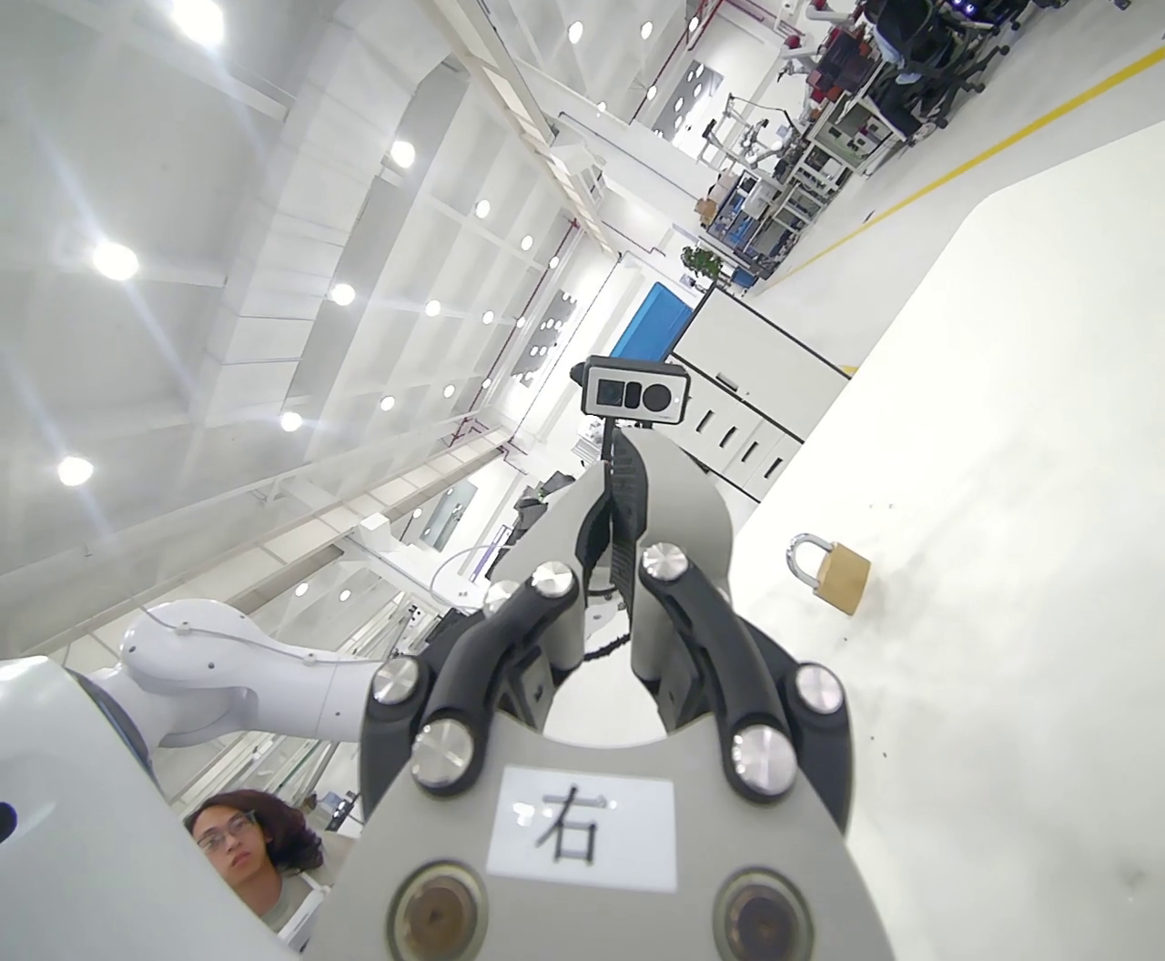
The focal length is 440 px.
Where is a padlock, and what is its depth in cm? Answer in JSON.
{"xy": [840, 571], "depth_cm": 31.5}
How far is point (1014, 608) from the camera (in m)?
0.199
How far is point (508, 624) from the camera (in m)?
0.078
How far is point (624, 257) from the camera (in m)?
6.150
